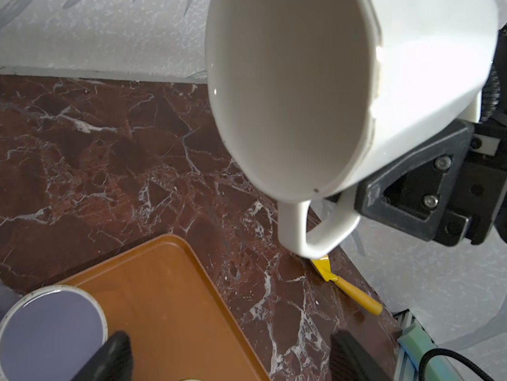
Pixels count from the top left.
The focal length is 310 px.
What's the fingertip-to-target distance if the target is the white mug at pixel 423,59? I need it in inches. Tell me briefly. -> The white mug at pixel 423,59 sits 3.9 in from the gripper's fingertips.
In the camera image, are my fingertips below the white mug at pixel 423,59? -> Yes.
